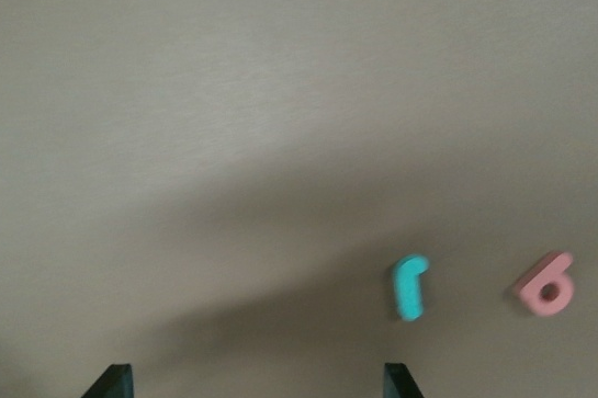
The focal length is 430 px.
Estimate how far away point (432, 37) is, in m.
0.21
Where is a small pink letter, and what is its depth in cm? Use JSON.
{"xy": [544, 288], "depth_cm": 23.2}
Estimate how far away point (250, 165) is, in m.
0.21
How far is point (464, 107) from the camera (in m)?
0.21
